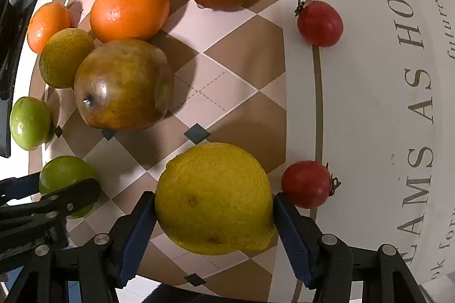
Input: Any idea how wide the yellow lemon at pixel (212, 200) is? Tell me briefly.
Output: Just about 5.8 centimeters.
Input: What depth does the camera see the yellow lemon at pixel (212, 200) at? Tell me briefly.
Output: About 9.2 centimeters.
